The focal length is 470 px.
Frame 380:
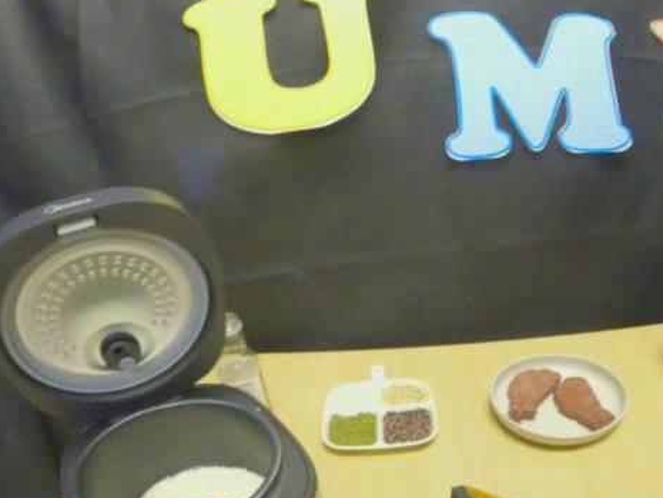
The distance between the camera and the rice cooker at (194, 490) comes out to 17.4 in.
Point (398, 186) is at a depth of 31.6 in.
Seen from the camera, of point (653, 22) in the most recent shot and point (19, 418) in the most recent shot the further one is point (19, 418) in the most recent shot.
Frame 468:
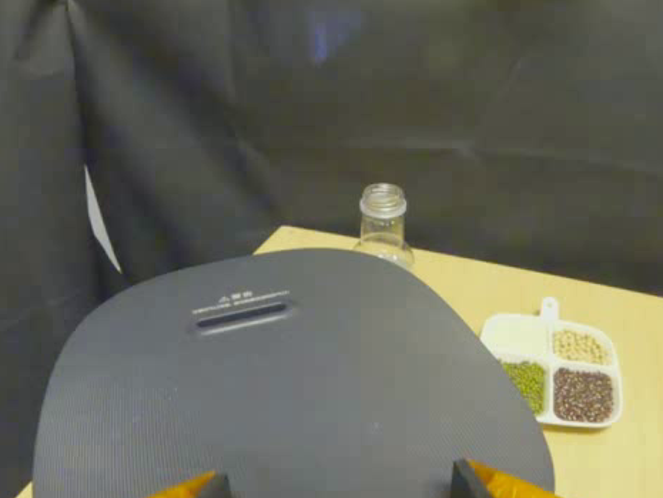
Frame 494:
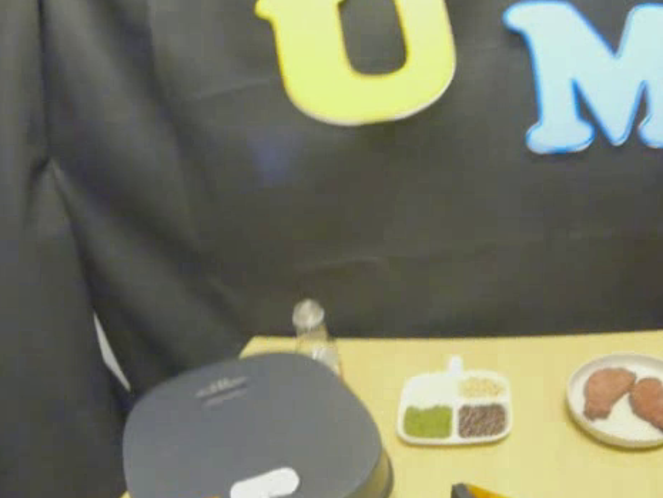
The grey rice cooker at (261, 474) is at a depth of 12.7 in.
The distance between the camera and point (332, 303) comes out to 34.5 in.
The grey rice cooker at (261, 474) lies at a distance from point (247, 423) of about 2.9 in.
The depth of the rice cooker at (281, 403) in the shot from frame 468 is 7.8 in.
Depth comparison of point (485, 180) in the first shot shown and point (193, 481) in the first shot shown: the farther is point (485, 180) in the first shot shown.
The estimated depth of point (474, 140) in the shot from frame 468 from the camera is 23.1 in.
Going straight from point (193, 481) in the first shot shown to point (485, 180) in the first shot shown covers 28.2 in.
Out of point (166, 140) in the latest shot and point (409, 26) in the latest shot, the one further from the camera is point (166, 140) in the latest shot.
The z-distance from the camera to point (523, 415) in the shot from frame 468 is 7.3 in.
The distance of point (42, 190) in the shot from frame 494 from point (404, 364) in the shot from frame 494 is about 34.1 in.
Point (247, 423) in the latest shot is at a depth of 15.4 in.
